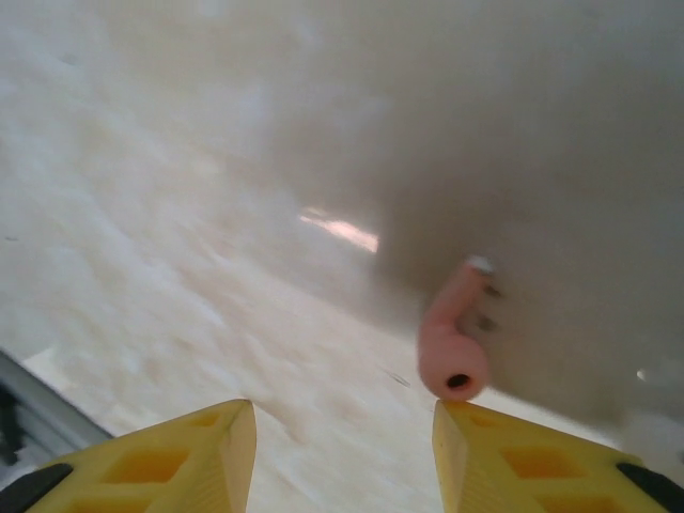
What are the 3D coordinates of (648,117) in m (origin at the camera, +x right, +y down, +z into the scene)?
(0.051, -0.024, 0.069)

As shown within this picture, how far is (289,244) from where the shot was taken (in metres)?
0.114

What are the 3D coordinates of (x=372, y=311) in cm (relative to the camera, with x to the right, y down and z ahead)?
(0.8, 1.3, 11.0)

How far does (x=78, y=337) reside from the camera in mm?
191

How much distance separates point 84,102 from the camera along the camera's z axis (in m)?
0.132

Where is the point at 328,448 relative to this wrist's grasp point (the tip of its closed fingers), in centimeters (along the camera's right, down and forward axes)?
(-0.5, 2.6, 4.4)

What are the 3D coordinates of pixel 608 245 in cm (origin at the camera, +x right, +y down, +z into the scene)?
(5.0, -0.3, 7.9)

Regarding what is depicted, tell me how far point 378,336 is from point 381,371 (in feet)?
0.037

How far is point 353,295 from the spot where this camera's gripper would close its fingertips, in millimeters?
32

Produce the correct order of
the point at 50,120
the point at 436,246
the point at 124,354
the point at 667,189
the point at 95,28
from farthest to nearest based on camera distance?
the point at 124,354
the point at 50,120
the point at 95,28
the point at 436,246
the point at 667,189

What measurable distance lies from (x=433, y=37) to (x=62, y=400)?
10.16 inches

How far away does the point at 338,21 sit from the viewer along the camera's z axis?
8.7 centimetres

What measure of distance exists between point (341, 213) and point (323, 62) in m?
0.034

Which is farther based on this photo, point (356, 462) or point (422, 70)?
point (356, 462)

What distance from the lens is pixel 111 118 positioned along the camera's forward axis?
129mm

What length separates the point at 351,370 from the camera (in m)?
0.120

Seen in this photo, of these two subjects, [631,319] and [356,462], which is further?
[356,462]

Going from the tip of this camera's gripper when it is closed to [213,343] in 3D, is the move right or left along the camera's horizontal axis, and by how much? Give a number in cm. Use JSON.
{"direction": "left", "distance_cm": 4.5}

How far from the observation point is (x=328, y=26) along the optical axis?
0.088 meters

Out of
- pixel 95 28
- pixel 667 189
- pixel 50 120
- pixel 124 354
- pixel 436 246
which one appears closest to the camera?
pixel 667 189

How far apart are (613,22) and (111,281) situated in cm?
17.0

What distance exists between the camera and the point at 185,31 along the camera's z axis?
0.345 feet

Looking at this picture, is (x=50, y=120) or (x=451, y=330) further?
(x=50, y=120)

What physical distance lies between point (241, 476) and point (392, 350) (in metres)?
0.048

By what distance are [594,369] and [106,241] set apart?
0.158 m

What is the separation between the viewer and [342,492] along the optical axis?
14.2cm

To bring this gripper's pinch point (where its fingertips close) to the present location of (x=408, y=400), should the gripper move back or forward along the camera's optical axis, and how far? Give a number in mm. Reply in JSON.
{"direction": "forward", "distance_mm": 21}
